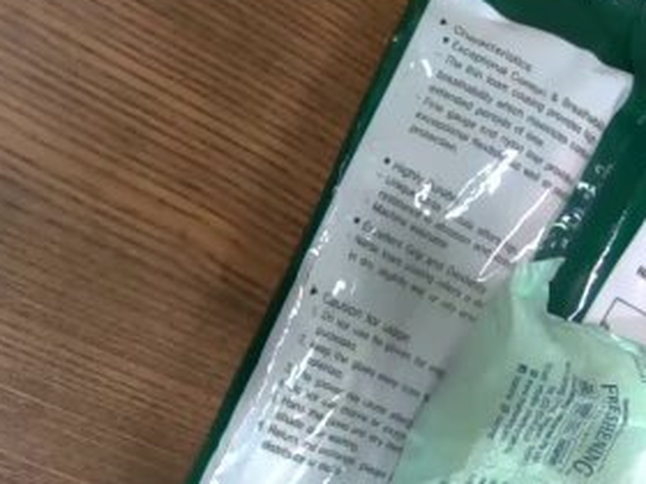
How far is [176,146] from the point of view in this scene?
0.578 feet

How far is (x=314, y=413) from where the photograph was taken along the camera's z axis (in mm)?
182

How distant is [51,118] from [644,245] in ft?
0.476

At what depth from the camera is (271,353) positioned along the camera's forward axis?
0.593ft

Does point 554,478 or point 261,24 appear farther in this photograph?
point 261,24

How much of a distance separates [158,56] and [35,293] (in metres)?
0.062

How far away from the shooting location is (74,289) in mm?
173

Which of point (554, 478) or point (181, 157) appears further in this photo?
point (181, 157)

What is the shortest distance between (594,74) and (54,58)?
0.423ft

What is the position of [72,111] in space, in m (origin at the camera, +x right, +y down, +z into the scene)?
(-0.058, -0.030, 0.172)

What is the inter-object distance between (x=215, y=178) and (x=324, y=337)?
4.6cm

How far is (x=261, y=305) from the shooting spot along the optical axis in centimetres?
18.2

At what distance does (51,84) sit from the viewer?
17.1 centimetres

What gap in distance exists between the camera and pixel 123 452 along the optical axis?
0.581 ft

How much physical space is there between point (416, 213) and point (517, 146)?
0.097 ft

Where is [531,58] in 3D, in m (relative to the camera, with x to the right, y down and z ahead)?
(0.050, -0.044, 0.185)

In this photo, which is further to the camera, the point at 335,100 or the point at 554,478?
the point at 335,100

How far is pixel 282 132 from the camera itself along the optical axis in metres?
0.181

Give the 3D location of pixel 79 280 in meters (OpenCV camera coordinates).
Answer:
(-0.057, 0.009, 0.173)

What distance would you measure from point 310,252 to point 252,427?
1.77 inches

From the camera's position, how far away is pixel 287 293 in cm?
18.1
